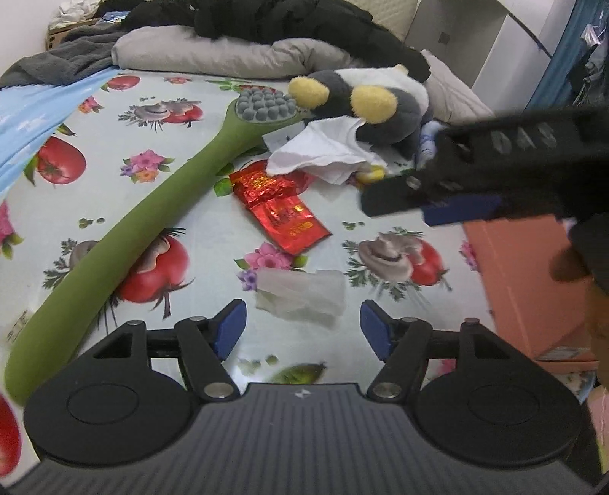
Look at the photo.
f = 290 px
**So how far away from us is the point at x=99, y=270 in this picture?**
15 cm.

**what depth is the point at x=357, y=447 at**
4 cm.

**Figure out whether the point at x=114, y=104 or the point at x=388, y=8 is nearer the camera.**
The point at x=114, y=104.

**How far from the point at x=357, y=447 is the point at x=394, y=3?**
219 cm.

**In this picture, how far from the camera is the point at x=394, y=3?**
135 cm.

